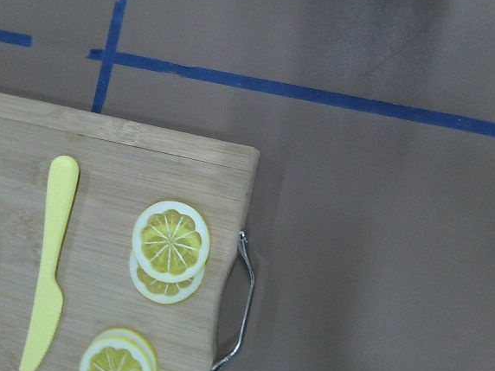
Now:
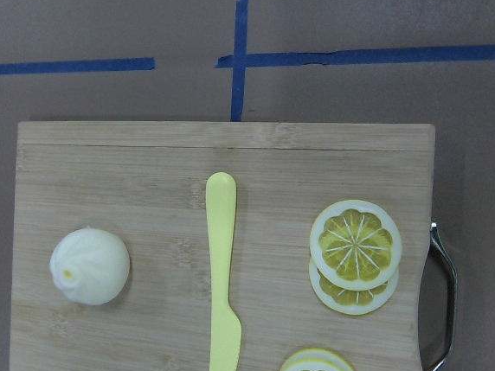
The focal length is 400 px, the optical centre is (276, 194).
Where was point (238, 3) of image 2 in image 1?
[117, 3]
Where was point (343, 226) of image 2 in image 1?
[163, 223]
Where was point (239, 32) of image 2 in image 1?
[113, 30]
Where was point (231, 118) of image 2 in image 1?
[92, 108]
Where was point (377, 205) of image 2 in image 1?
[195, 210]
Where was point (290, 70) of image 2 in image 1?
[151, 75]
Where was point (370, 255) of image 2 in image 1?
[182, 253]
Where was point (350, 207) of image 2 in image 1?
[172, 208]
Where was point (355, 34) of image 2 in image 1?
[212, 54]
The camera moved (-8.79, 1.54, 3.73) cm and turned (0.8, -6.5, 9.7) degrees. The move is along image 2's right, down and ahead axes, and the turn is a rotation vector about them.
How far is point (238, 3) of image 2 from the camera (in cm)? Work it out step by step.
In image 1: (117, 3)
Lens distortion: small
With the camera's turn undone = (117, 3) rotated by (-0.8, 6.5, -9.7) degrees = (141, 42)
Parallax in x = 141 - 238 = -97 px
Pixels from centre = 141 - 276 = -135 px
Depth = (focal length · move right - pixels from centre · move ahead) / parallax = (400 · (-8.79) - (-135) · 3.73) / (-97) = (-3516 - (-503.55)) / (-97) = -3012.45 / (-97) = 31.1 cm
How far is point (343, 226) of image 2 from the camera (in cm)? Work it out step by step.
In image 1: (163, 223)
Lens distortion: small
With the camera's turn undone = (163, 223) rotated by (-0.8, 6.5, -9.7) degrees = (217, 242)
Parallax in x = 217 - 343 = -126 px
Pixels from centre = 217 - 276 = -59 px
Depth = (focal length · move right - pixels from centre · move ahead) / parallax = (400 · (-8.79) - (-59) · 3.73) / (-126) = (-3516 - (-220.07)) / (-126) = -3295.93 / (-126) = 26.2 cm
